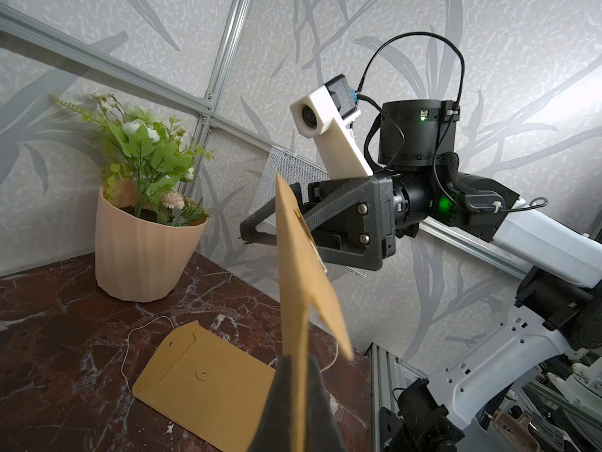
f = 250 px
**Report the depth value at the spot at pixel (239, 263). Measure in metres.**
0.839 metres.

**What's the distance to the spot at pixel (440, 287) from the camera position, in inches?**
27.1 inches from the camera.

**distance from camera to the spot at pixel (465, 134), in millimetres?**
The depth is 626 millimetres.

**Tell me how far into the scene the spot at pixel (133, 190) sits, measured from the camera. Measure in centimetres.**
Maybe 51.2 centimetres.

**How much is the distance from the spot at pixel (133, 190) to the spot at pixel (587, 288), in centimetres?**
75.7 centimetres or so.

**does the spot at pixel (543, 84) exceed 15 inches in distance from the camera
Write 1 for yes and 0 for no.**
1

